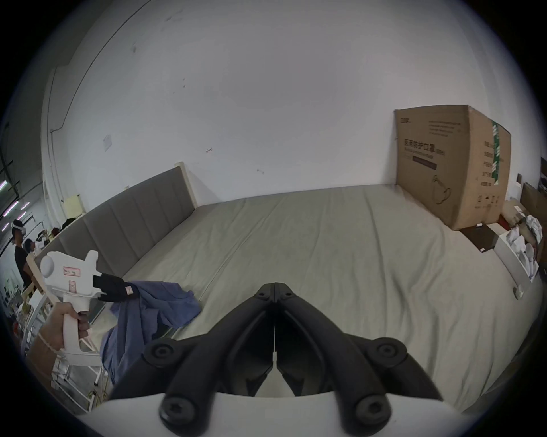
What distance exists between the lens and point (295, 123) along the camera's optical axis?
2.776 ft

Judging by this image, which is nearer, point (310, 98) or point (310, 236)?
point (310, 236)

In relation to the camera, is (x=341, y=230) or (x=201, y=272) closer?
(x=201, y=272)

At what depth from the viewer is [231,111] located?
2.819 ft

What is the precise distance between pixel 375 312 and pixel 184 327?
1.525ft

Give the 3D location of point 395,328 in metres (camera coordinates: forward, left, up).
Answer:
(0.220, -0.254, -0.228)

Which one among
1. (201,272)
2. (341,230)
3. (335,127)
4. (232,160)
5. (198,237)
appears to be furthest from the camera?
(232,160)

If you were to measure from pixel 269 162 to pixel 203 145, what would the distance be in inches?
19.27

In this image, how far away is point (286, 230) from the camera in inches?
25.49

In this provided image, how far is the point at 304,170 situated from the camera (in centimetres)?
97.9

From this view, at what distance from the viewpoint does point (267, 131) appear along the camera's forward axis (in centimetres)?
89.7

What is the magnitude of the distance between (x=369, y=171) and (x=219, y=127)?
1.022 metres

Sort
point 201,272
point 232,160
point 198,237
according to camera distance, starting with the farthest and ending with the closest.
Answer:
point 232,160 → point 198,237 → point 201,272

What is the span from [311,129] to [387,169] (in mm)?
566

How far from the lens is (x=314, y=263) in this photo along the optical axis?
0.454m

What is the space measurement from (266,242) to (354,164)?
749 mm

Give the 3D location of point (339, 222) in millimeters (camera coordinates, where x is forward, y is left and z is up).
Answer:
(622, -266, -13)

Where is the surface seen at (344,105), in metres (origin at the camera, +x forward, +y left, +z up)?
(0.739, -0.416, 0.667)

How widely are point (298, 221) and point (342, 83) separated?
0.855 m

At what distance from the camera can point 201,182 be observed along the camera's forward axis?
1130 millimetres

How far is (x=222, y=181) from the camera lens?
3.622 feet

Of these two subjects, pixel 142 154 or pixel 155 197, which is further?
pixel 142 154

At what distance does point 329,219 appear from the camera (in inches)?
25.73
